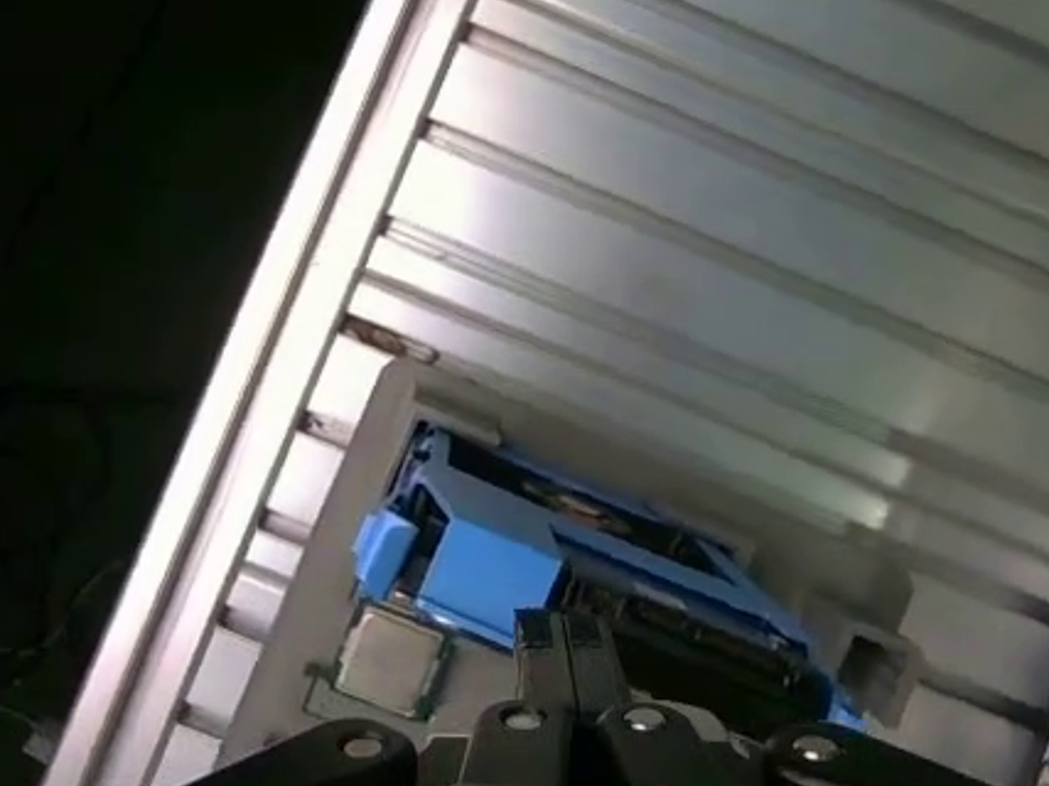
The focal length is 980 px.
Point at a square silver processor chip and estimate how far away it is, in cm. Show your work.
Pixel: (391, 659)
Opposite edges: (344, 643), (435, 679)
Apparent size = √((435 - 344)² + (679 - 643)²) = 98 px
Actual size ≈ 3.5 cm
Distance from the camera = focal length · actual size / apparent size = 980 · 3.5 / 98 = 35.0 cm
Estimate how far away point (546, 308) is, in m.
0.366
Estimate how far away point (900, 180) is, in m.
0.370
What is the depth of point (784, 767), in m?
0.104
